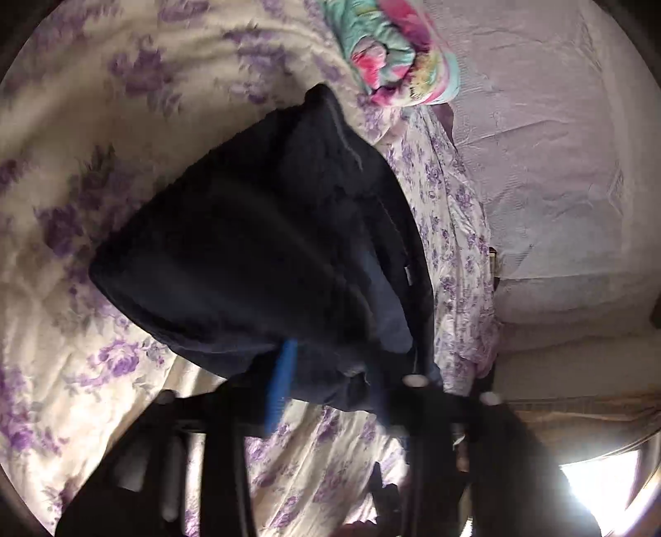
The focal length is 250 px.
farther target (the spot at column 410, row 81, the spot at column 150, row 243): The spot at column 410, row 81
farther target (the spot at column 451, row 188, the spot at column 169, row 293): The spot at column 451, row 188
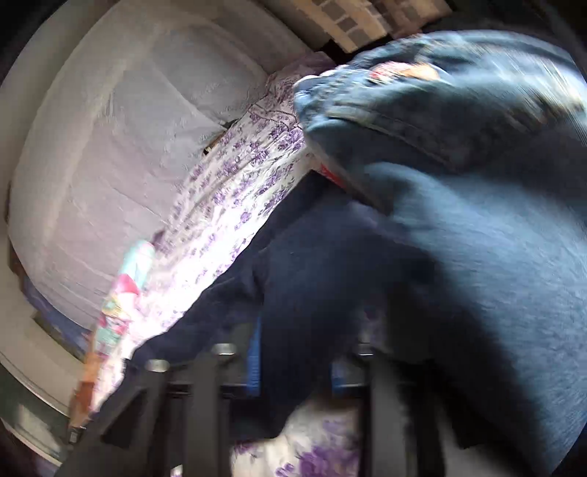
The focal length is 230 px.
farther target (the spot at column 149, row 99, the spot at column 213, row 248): The spot at column 149, row 99
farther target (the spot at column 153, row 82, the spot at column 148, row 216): The spot at column 148, row 216
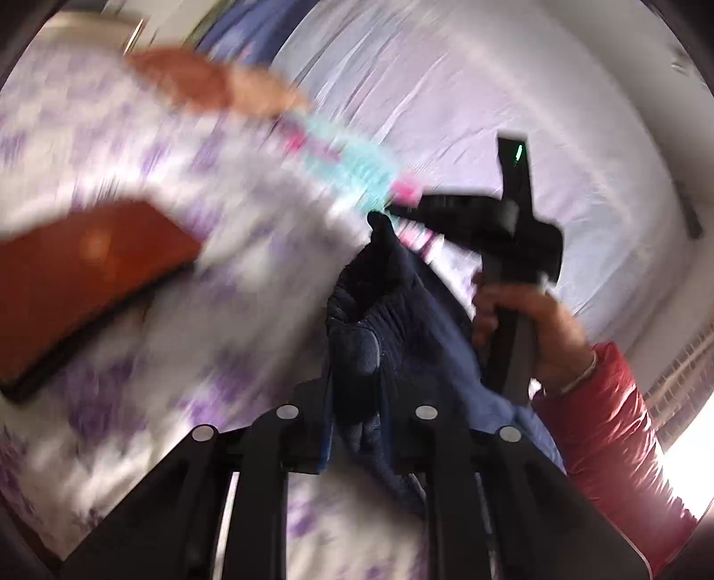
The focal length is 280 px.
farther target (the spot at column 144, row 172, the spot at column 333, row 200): The spot at column 333, row 200
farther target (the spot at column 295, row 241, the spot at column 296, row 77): The spot at column 296, row 77
